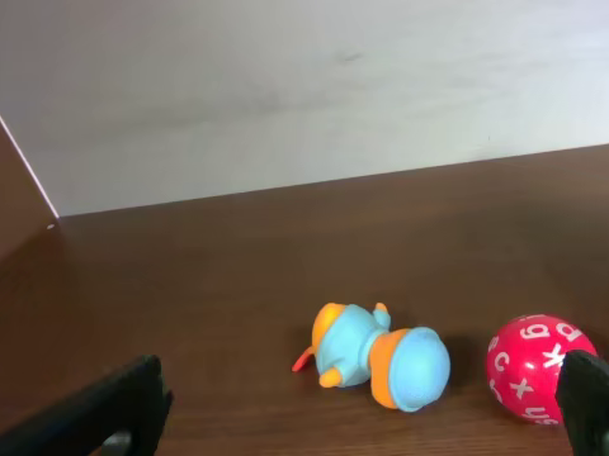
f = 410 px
In image terms, which way, left or right, should the gripper shift to go from the red ball over to the duck toy?
(A) left
(B) right
(A)
If the duck toy started tipping sideways toward the red ball, which side of the duck toy, right or left as the camera sees it, would need a brace?
(A) left
(B) right
(B)
